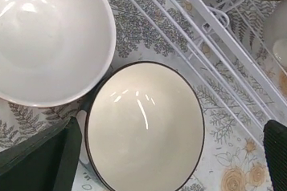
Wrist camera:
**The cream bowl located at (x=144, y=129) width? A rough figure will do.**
115 mm

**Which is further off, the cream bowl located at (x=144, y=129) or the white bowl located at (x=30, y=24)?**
the cream bowl

